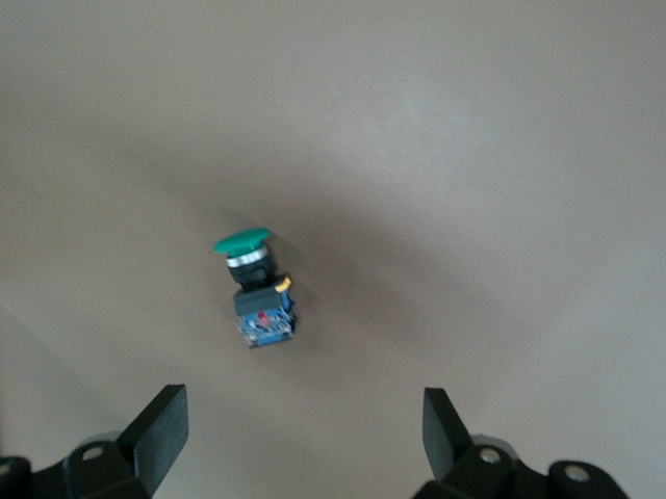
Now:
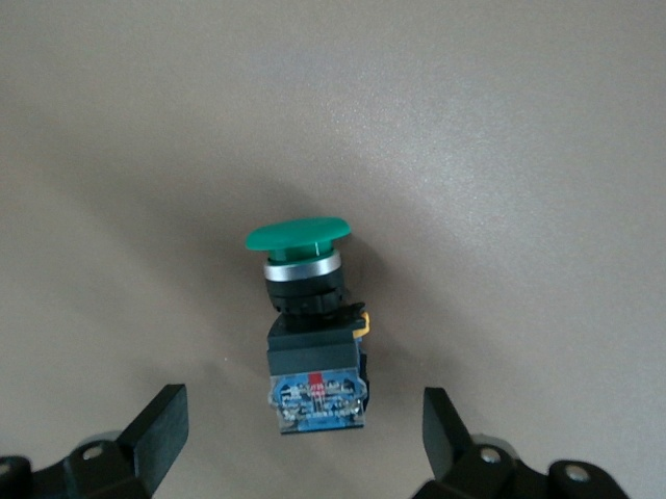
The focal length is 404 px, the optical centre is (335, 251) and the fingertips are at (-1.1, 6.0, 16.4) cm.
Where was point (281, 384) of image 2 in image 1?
[243, 320]
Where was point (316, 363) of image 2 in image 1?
[260, 307]
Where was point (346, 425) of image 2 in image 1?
[282, 339]
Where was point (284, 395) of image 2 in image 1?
[246, 326]
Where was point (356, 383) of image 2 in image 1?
[283, 315]
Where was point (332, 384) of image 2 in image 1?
[270, 317]
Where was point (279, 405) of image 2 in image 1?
[245, 333]
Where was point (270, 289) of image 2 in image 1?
[230, 271]
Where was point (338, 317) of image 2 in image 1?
[269, 281]
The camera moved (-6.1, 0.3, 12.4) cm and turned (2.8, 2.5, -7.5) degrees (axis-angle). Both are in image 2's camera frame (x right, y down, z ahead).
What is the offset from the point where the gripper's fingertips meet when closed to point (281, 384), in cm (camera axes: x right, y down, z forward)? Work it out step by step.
Same point in image 1: (243, 320)
Lens distortion: small
With the camera's turn undone = (243, 320) rotated by (-2.8, -2.5, 7.5) degrees = (214, 327)
Shift in x = 214 - 281 = -67 px
Pixels from centre = 214 - 335 = -121 px
Depth = (focal length * move right - pixels from centre * move ahead) / shift = (404 * (-6.1) - (-121) * 12.4) / (-67) = (-2464.4 - (-1500.4)) / (-67) = -964 / (-67) = 14.4 cm
Right of the camera = (x - centre x) * depth / focal length = (281 - 335) * 14.4 / 404 = -1.9 cm
Down from the camera = (y - centre y) * depth / focal length = (384 - 251) * 14.4 / 404 = 4.7 cm
From the fingertips = (right, down, depth) - fingertips = (-1.9, 4.7, 14.4) - (-1.1, 6.0, 16.4) = (-0.8, -1.3, -2.0) cm
Would the fingertips close on that exact spot? maybe
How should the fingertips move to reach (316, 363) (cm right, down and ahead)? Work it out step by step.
Same point in image 1: (260, 307)
Lens distortion: small
With the camera's turn undone = (260, 307) rotated by (-2.8, -2.5, 7.5) degrees = (233, 316)
Shift in x = 233 - 316 = -83 px
Pixels from centre = 233 - 335 = -102 px
Depth = (focal length * move right - pixels from centre * move ahead) / shift = (404 * (-6.1) - (-102) * 12.4) / (-83) = (-2464.4 - (-1264.8)) / (-83) = -1199.6 / (-83) = 14.5 cm
Right of the camera = (x - centre x) * depth / focal length = (316 - 335) * 14.5 / 404 = -0.7 cm
Down from the camera = (y - centre y) * depth / focal length = (363 - 251) * 14.5 / 404 = 4.0 cm
From the fingertips = (right, down, depth) - fingertips = (-0.7, 4.0, 14.5) - (-1.1, 6.0, 16.4) = (0.4, -2.0, -1.9) cm
Would the fingertips close on that exact spot? no
